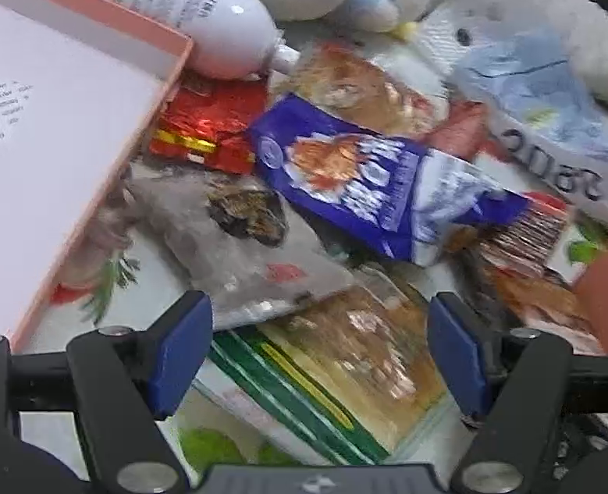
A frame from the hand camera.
the green-edged biscuit packet seen at (346,374) vs point (592,27) closest - the green-edged biscuit packet seen at (346,374)
point (461,4) depth value - 20 in
point (146,245) observed depth - 10 in
point (532,47) camera range - 20 in
